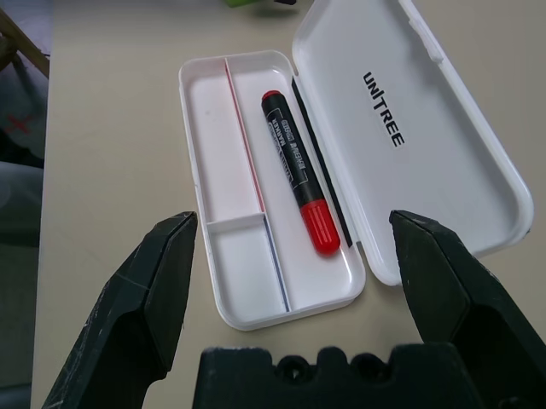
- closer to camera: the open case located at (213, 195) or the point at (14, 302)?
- the open case located at (213, 195)
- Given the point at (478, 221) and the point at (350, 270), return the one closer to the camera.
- the point at (478, 221)
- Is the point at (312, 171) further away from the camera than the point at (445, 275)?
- yes
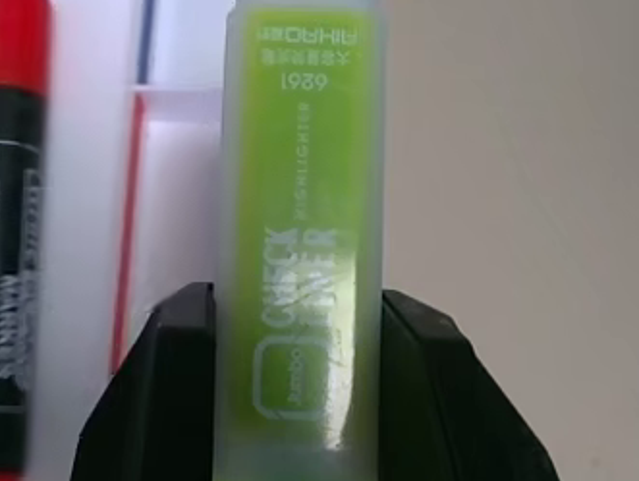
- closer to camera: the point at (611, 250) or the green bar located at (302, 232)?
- the green bar located at (302, 232)
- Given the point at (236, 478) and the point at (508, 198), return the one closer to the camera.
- the point at (236, 478)
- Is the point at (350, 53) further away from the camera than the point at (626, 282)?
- no
